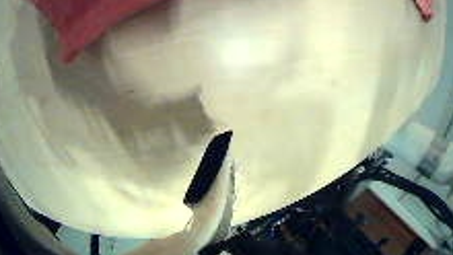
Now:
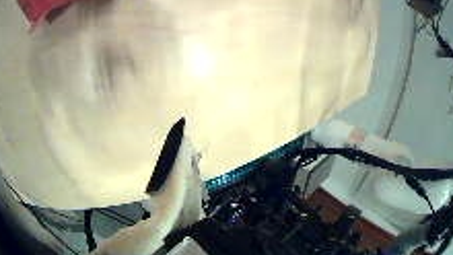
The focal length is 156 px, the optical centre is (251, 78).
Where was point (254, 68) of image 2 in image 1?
[338, 47]
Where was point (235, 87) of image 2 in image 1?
[302, 88]
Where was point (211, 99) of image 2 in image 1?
[249, 119]
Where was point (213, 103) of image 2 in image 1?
[254, 126]
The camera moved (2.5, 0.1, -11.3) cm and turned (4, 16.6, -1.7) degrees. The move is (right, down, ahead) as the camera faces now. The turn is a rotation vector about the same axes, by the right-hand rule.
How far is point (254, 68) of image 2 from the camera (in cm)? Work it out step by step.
Same point in image 1: (338, 47)
Lens distortion: too large to triangulate
Estimated depth ≈ 22.2 cm
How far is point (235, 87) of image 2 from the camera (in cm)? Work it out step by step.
Same point in image 1: (302, 88)
Lens distortion: small
With the camera's turn undone = (302, 88) rotated by (-4, -16.6, 1.7) degrees = (255, 99)
Disparity in x = 255 - 235 = 20 px
Pixels from centre = 255 - 251 = 4 px
Depth = (focal length * move right - pixels from centre * move ahead) / disparity = (156 * 2.5 - 4 * (-11.3)) / 20 = (390 - (-45.2)) / 20 = 435.2 / 20 = 21.8 cm
